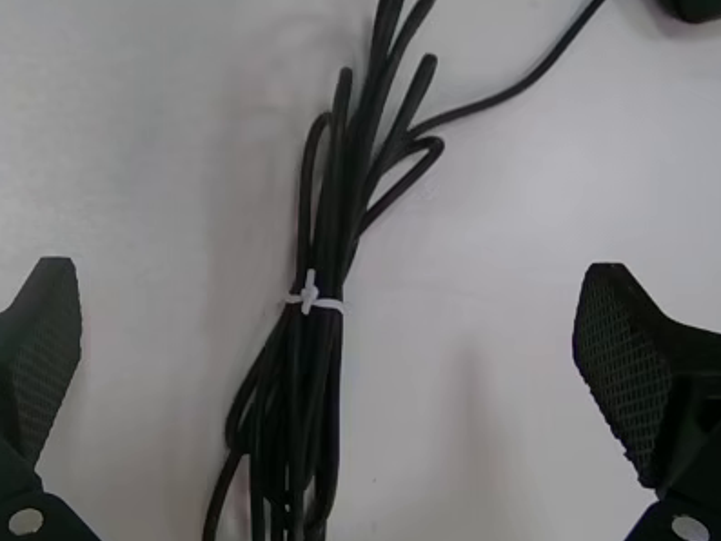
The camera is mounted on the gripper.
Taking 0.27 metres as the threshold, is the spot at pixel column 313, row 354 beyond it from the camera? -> no
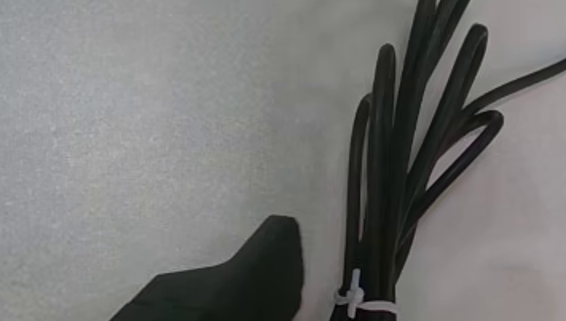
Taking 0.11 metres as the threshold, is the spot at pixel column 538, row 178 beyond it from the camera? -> yes
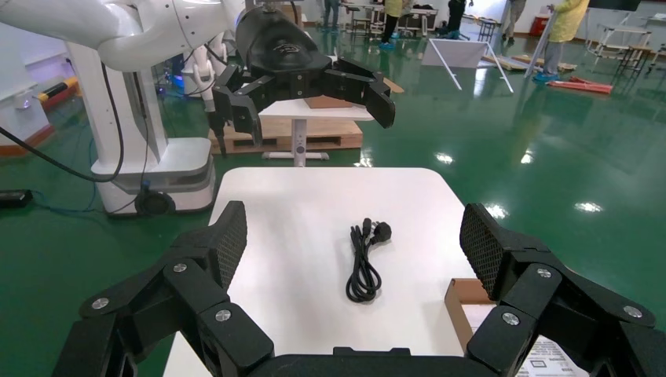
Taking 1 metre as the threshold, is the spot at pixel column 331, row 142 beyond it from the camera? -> yes
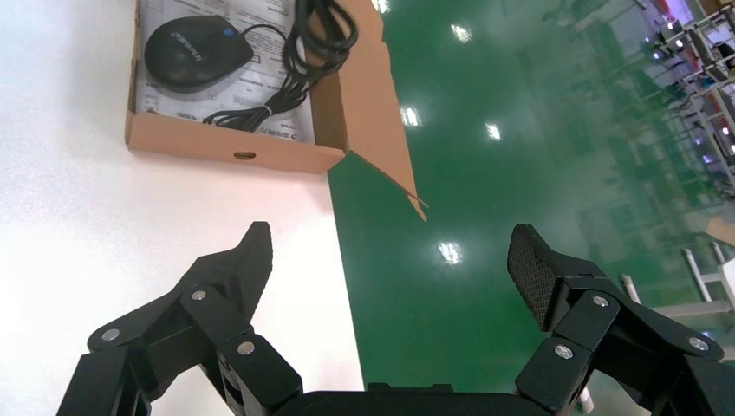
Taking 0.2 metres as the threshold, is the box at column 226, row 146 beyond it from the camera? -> yes
